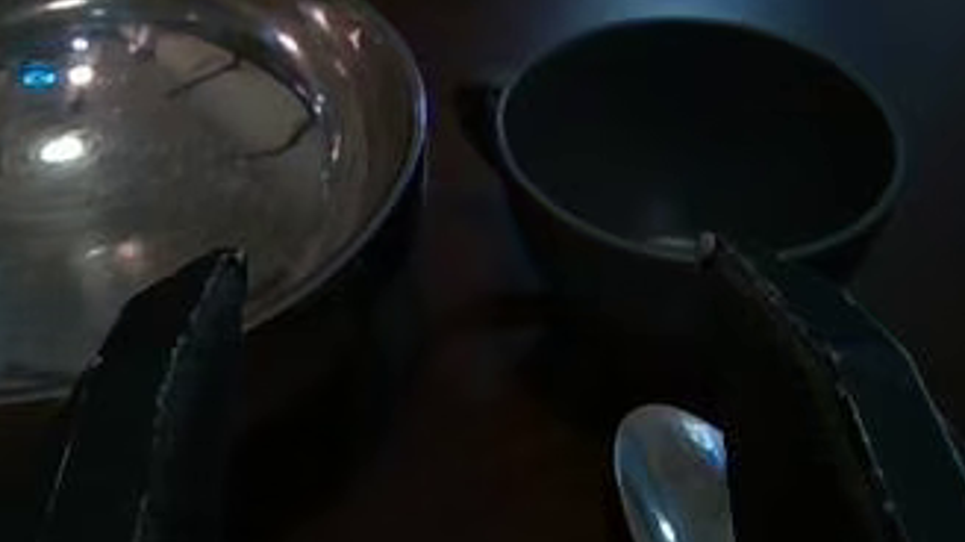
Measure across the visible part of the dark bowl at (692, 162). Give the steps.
Actual size ≈ 10.0 cm
Endpoints: (518, 225), (878, 97)
Size in the image = √((878 − 518)² + (225 − 97)²) = 382 px
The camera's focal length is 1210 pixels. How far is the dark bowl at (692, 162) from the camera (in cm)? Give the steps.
Depth = focal length × actual size ÷ size in the image = 1210 × 10.0 ÷ 382 = 31.7 cm
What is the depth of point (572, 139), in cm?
33.3
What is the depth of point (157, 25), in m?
0.354
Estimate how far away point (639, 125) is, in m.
0.340
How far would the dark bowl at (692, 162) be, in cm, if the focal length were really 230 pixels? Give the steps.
Depth = focal length × actual size ÷ size in the image = 230 × 10.0 ÷ 382 = 6.0 cm
